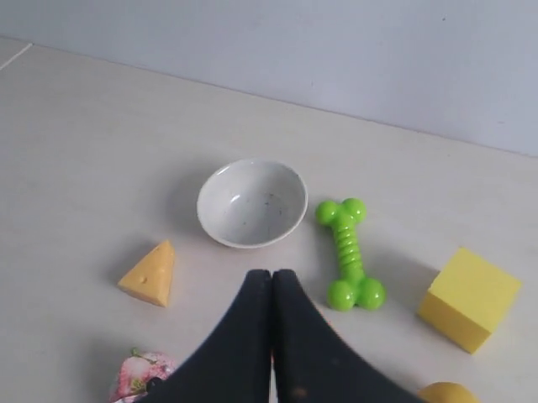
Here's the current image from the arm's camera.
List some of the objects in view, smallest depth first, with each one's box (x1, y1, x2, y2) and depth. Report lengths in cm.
pink floral fabric object: [108, 348, 177, 403]; 36.7 cm
yellow cube: [418, 248, 521, 353]; 37.3 cm
green bone toy: [315, 198, 386, 311]; 42.2 cm
orange cheese wedge: [118, 240, 175, 307]; 44.2 cm
white bowl: [197, 160, 308, 249]; 51.8 cm

